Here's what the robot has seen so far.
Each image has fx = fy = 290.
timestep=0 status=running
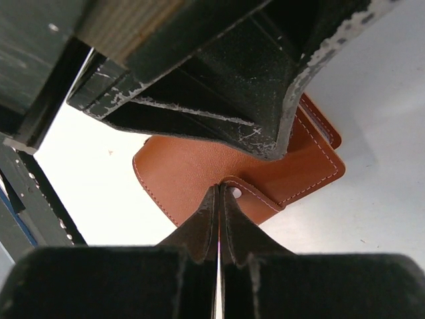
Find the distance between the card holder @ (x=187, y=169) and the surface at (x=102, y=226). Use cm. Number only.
13.7
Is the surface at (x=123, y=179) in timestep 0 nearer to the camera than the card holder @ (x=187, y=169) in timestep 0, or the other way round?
card holder @ (x=187, y=169) in timestep 0
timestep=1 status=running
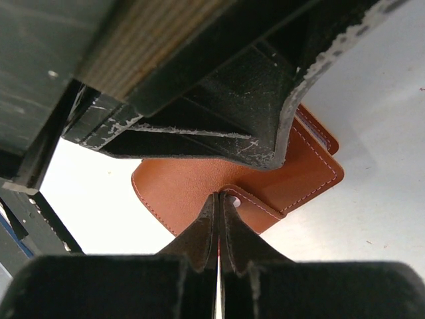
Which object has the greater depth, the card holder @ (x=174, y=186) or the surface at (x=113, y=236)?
surface at (x=113, y=236)
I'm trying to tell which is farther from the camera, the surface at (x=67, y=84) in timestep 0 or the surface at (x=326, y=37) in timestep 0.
surface at (x=67, y=84) in timestep 0
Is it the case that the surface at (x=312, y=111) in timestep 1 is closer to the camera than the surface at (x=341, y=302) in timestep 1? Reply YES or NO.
NO
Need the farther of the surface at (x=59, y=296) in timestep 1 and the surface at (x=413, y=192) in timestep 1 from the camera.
surface at (x=413, y=192) in timestep 1
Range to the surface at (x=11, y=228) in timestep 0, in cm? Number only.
31.0
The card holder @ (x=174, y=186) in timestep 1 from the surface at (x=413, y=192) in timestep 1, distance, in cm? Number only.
12.5
